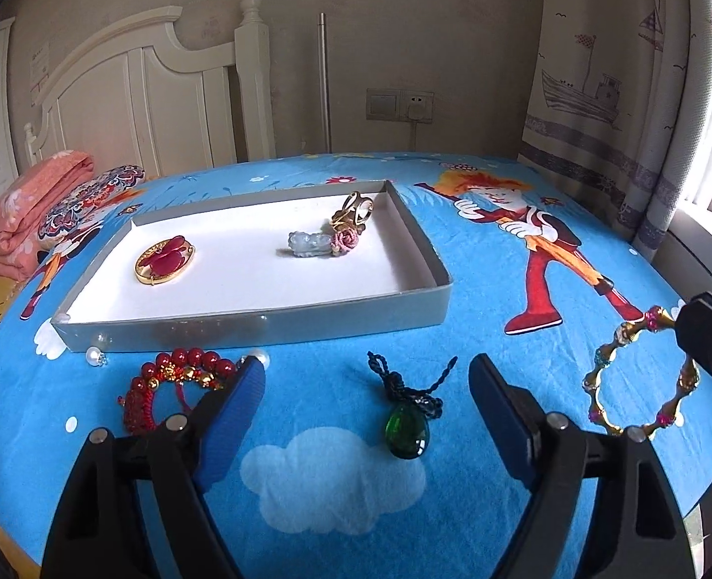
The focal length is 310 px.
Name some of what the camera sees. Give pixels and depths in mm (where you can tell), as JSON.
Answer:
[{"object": "dark cord", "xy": [394, 385]}, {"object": "folded pink blanket", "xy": [26, 201]}, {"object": "red-and-gold brooch", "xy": [165, 258], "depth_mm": 223}, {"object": "red bead bracelet", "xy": [184, 375]}, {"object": "curtain", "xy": [617, 76]}, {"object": "pale blue charm", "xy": [309, 244], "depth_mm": 237}]

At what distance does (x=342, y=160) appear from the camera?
0.463m

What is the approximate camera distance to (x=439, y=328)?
19.0 cm

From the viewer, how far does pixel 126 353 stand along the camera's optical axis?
0.172 metres

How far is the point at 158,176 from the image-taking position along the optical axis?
85.5cm

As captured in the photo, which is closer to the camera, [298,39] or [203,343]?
[203,343]

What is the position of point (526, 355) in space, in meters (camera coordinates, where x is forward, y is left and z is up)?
(0.167, -0.106, -0.042)

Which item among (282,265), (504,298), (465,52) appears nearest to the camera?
(504,298)

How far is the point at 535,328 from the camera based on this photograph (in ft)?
0.602

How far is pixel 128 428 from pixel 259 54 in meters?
0.839

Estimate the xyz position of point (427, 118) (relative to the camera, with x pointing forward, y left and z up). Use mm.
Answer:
(717, -190, 458)

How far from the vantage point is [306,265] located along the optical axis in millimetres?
241

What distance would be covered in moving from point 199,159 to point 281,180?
617 millimetres

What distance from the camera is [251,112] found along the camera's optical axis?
696 mm

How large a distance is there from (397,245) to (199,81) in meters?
0.848

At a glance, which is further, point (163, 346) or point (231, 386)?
point (163, 346)

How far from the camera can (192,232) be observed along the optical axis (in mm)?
282

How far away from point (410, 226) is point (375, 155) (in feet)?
0.992
